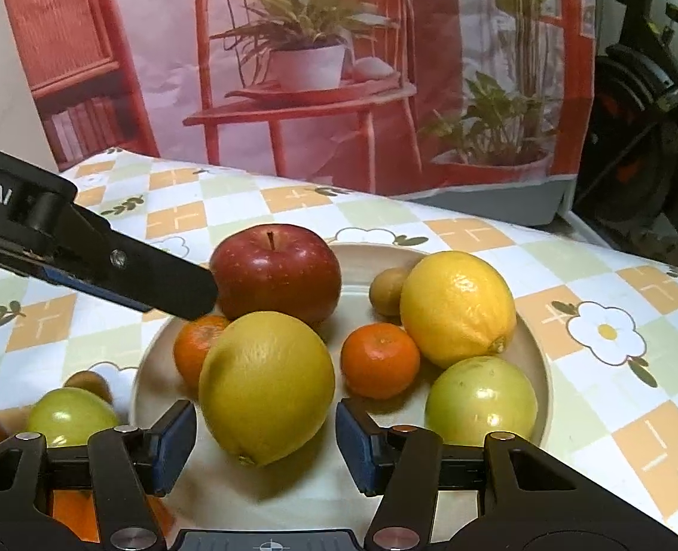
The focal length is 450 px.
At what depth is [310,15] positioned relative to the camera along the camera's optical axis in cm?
72.8

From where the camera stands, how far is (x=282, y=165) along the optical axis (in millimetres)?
891

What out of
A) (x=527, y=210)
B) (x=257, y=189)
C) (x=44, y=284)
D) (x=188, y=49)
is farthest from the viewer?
(x=527, y=210)

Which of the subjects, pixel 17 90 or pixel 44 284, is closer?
pixel 44 284

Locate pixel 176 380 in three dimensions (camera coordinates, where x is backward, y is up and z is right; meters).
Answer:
(-0.213, -0.054, -0.082)

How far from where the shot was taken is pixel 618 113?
37.36 inches

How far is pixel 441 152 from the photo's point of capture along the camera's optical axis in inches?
38.00

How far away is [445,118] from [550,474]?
0.950 meters

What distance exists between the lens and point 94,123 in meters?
0.720

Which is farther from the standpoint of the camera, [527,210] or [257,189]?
[527,210]

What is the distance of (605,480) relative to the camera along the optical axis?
0.541ft

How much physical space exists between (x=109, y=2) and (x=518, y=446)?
2.791ft

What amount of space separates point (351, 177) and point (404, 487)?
2.978 ft

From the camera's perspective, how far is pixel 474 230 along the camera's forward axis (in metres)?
0.343

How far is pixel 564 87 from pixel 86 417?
1138mm

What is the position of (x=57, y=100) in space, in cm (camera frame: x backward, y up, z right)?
(-67.1, 34.3, -51.2)

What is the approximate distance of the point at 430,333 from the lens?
196mm

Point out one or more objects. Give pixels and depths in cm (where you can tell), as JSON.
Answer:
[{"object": "green apple", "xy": [67, 414], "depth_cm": 16.0}, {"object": "small brown fruit", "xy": [88, 383]}, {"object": "small brown kiwi", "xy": [388, 291], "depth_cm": 24.6}, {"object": "yellow lemon", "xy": [456, 307], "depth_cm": 19.2}, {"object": "large yellow citrus fruit", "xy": [266, 386], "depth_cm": 15.8}, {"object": "small orange mandarin", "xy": [198, 344]}]
